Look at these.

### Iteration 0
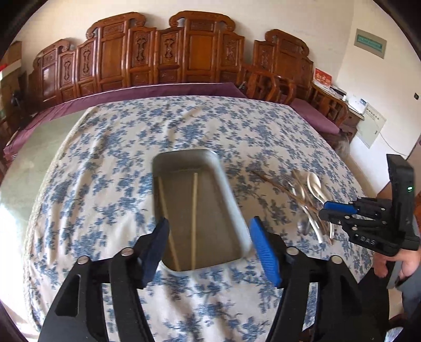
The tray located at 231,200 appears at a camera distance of 10 in.

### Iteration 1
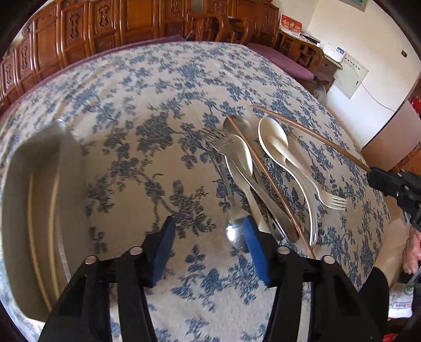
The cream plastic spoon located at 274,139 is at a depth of 8 in.
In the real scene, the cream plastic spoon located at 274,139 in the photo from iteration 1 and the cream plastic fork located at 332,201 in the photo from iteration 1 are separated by 5 in, point to point.
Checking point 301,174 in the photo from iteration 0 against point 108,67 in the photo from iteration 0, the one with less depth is point 301,174 in the photo from iteration 0.
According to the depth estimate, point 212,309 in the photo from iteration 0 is 7 in from the camera.
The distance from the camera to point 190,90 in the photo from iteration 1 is 10 in.
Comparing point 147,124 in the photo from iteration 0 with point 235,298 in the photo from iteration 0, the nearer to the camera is point 235,298 in the photo from iteration 0.
